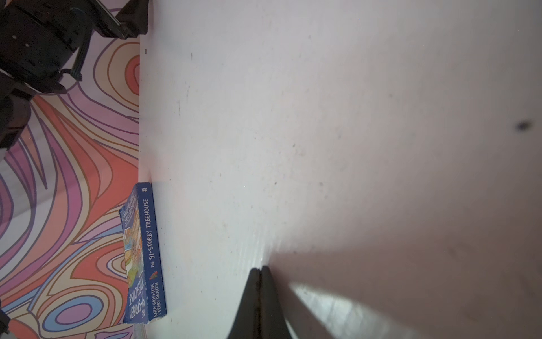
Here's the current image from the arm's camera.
The estimated depth of the spot at 179,282 from the camera is 0.222 m.
The estimated depth of the spot at 60,268 from the camera is 0.487 m.
The estimated depth of the spot at 197,320 from the camera is 0.177 m.
The estimated depth of the spot at 316,239 from the camera is 0.076 m.
The estimated depth of the spot at 308,14 from the camera is 0.073 m.
The estimated depth of the spot at 273,80 from the camera is 0.088 m.
The range from the camera to the spot at 97,65 is 0.427 m.
